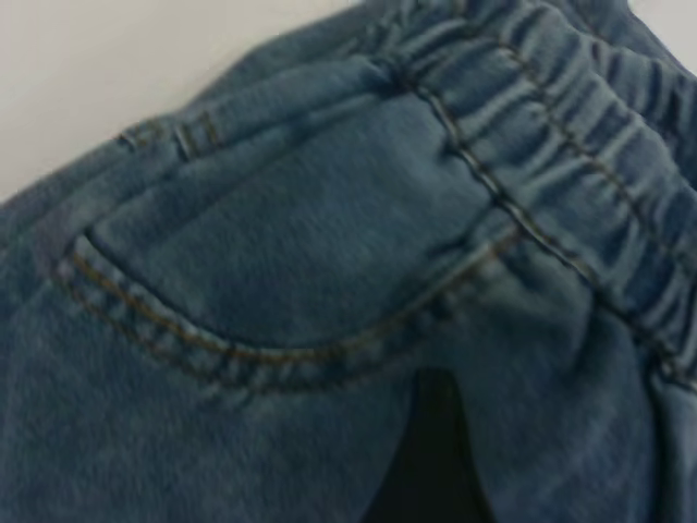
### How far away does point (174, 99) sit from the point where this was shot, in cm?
The depth is 22.3 centimeters.

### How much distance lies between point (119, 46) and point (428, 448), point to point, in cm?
Approximately 18.6 centimeters.

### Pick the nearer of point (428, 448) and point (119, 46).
It's point (428, 448).

